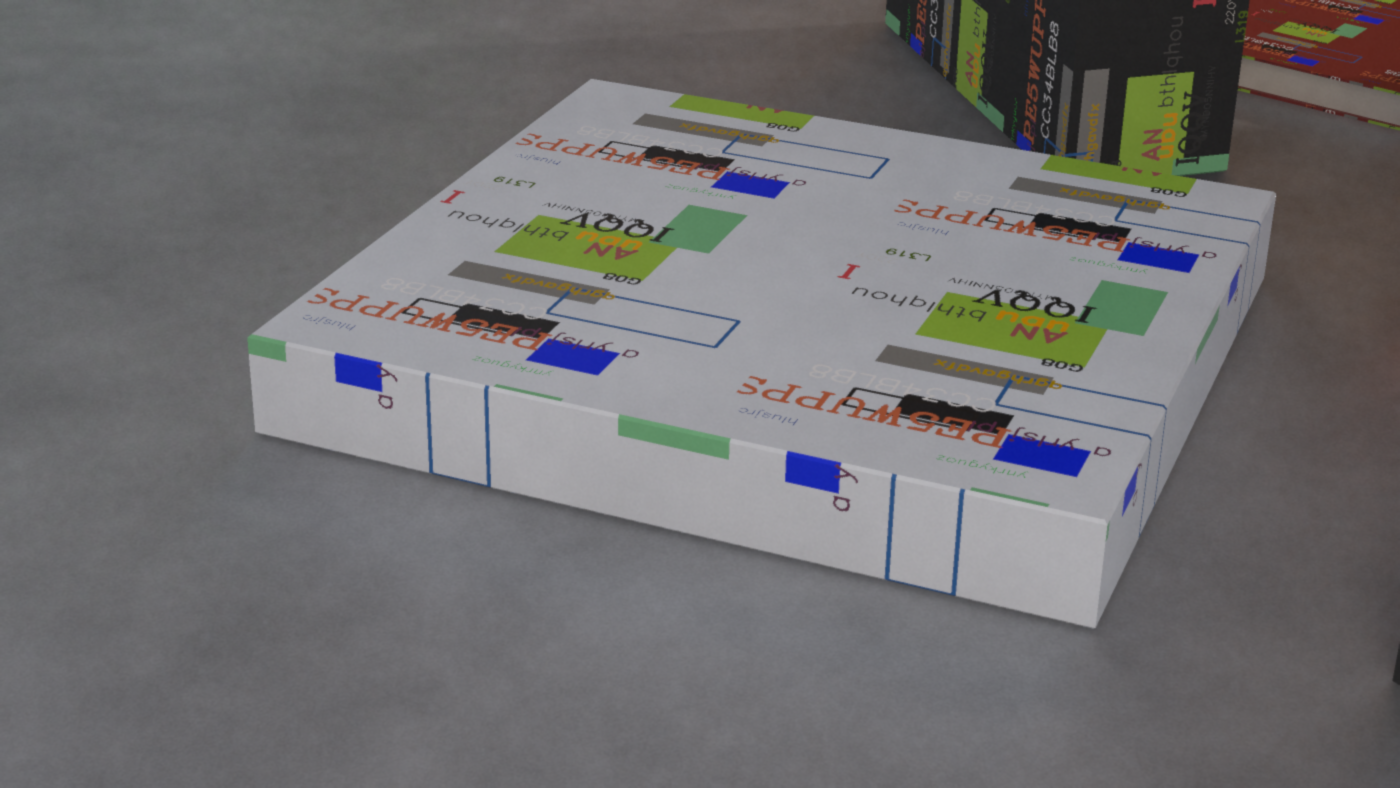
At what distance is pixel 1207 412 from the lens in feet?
1.998

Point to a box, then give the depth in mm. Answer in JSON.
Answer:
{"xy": [791, 340], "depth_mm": 579}

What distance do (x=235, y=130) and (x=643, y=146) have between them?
161mm

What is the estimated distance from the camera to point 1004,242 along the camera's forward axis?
2.078 feet

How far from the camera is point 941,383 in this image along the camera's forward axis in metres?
0.560

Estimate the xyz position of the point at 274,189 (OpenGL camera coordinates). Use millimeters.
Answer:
(-134, 64, -729)

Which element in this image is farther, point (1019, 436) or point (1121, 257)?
point (1121, 257)

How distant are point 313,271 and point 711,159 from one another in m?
0.121

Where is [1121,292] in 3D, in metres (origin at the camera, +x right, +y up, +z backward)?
(0.110, 0.027, -0.607)

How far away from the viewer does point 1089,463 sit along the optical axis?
1.729ft

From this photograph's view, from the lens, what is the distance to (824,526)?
21.02 inches

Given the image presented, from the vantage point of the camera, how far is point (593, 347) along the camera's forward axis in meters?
0.574

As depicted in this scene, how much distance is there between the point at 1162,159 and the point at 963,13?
0.320 ft

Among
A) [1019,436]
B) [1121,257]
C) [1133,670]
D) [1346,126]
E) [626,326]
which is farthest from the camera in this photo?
[1346,126]

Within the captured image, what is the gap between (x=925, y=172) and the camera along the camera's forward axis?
0.676 meters

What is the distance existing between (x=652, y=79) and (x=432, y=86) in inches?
3.05

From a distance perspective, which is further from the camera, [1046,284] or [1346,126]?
[1346,126]

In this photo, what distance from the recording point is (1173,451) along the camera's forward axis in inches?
22.72
